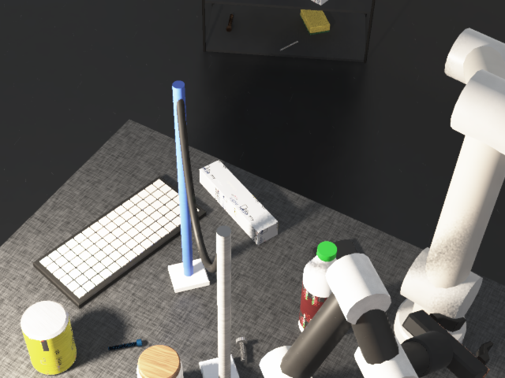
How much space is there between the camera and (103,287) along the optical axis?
159.6 centimetres

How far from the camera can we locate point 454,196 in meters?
1.31

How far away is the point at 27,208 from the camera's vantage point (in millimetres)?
2529

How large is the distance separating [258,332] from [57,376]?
33.6 cm

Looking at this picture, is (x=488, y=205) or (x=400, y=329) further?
(x=400, y=329)

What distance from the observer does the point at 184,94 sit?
130.2 cm

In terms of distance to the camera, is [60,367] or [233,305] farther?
[233,305]

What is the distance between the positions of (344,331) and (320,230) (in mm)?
508

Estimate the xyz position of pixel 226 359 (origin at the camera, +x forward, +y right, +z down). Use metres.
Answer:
(1.388, -0.040, 0.258)

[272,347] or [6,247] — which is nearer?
[272,347]

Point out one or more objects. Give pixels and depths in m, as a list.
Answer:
- keyboard (114, 242): 1.656 m
- bolt (241, 344): 1.521 m

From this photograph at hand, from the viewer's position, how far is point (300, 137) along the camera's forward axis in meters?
2.74

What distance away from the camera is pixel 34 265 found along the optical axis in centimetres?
163.0

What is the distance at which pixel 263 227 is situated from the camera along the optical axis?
166.1 centimetres

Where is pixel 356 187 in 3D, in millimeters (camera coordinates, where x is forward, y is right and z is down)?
(2607, 294, -6)

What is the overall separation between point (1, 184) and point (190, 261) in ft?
3.86

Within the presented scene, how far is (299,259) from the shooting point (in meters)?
1.66

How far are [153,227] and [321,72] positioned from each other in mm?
1396
